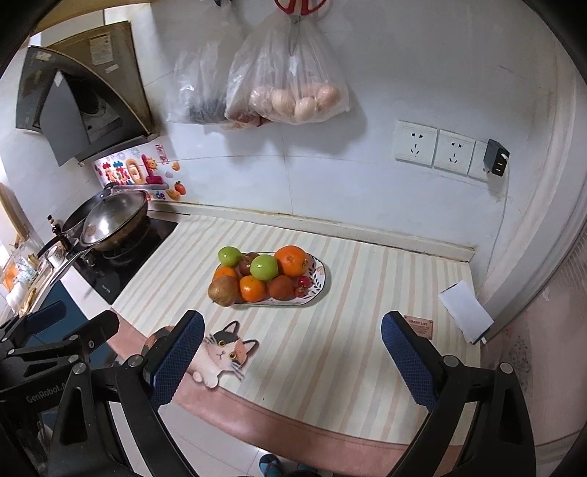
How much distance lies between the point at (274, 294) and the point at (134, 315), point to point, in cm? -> roughly 41.9 cm
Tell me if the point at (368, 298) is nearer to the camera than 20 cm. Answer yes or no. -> no
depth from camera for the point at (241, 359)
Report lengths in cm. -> roughly 41.8 cm
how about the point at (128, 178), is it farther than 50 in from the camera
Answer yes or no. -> no
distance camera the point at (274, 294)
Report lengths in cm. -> roughly 47.7 cm
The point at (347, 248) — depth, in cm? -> roughly 60.5 cm
